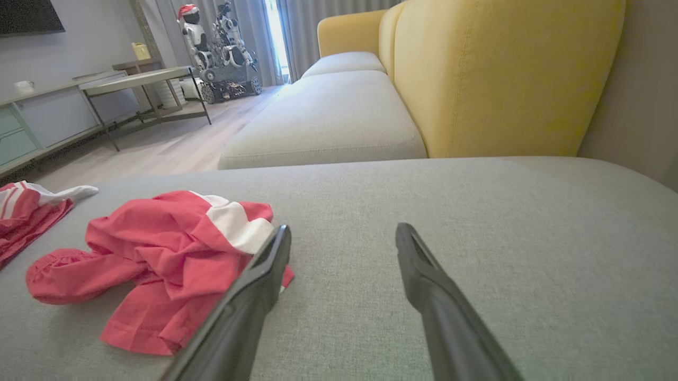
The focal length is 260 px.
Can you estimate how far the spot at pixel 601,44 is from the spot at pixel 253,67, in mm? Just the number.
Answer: 3475
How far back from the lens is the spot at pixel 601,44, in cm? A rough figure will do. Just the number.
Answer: 43
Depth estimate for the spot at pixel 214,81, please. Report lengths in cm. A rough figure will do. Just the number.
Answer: 309
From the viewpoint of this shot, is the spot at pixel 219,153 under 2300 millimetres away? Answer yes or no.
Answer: yes
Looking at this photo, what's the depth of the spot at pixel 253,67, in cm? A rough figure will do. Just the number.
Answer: 318
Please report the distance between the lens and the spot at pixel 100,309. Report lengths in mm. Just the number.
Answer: 256
